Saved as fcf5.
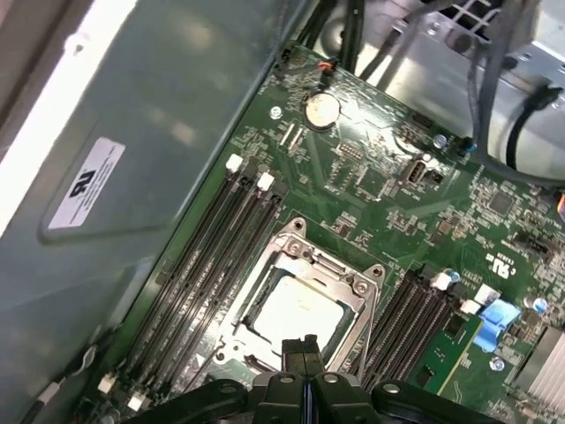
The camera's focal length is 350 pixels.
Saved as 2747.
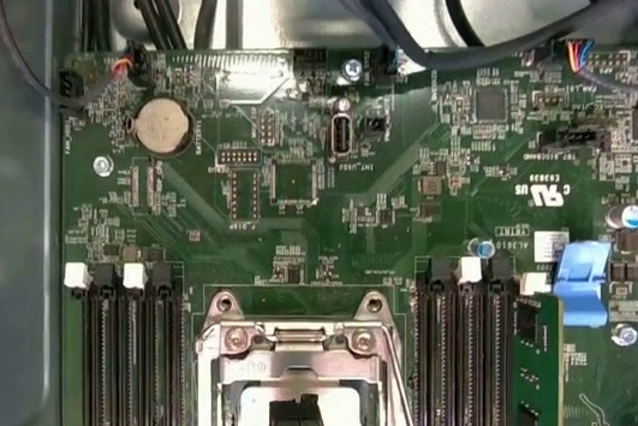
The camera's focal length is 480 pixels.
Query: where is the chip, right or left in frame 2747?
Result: right
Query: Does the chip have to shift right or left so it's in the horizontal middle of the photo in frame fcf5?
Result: left
